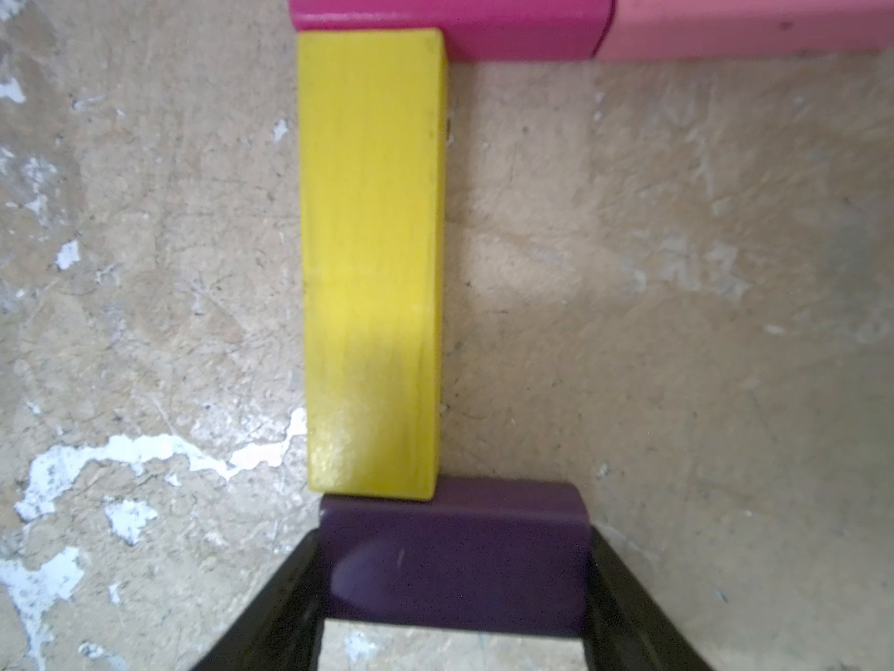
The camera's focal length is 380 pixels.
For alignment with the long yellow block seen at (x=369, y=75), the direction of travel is left.
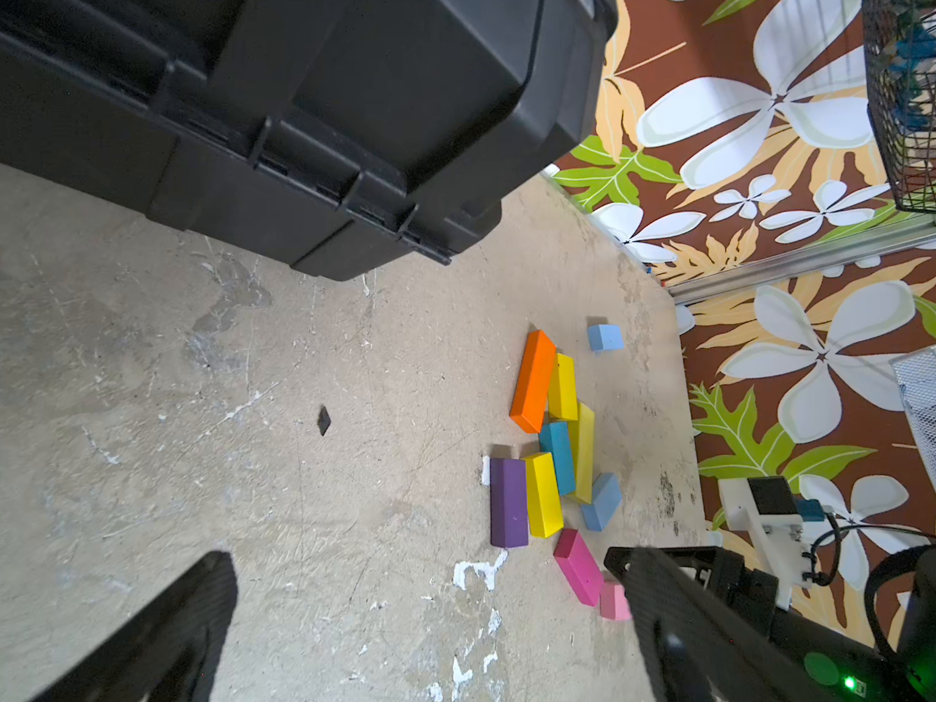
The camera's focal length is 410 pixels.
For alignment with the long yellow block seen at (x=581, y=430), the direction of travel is right.
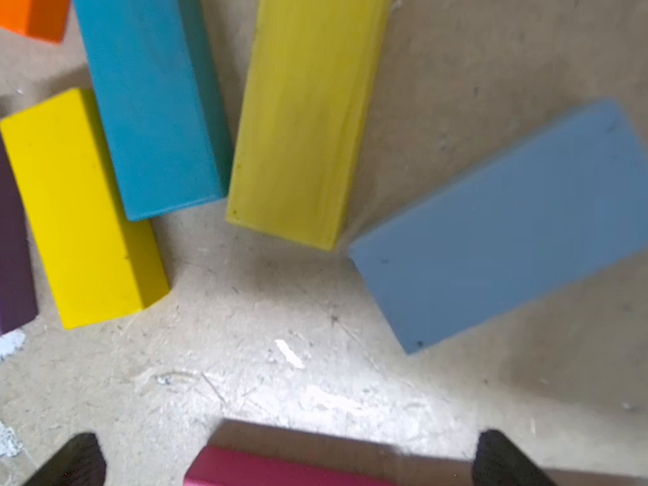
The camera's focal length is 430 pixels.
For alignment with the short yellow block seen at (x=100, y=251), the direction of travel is left.
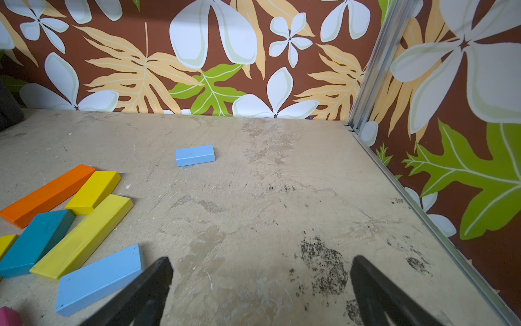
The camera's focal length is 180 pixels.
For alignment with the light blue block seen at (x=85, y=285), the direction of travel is left.
